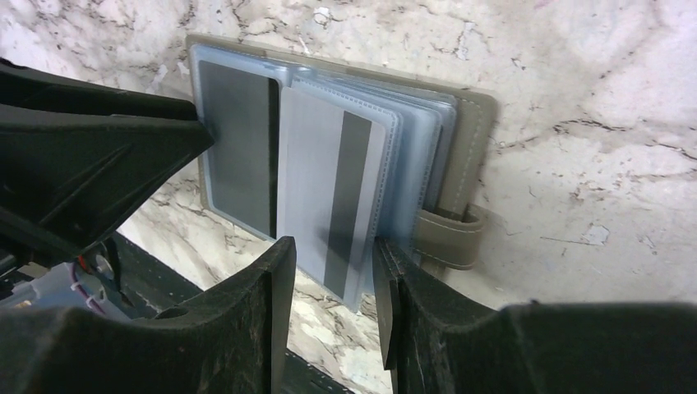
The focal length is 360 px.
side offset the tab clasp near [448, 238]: Right: 2 in.
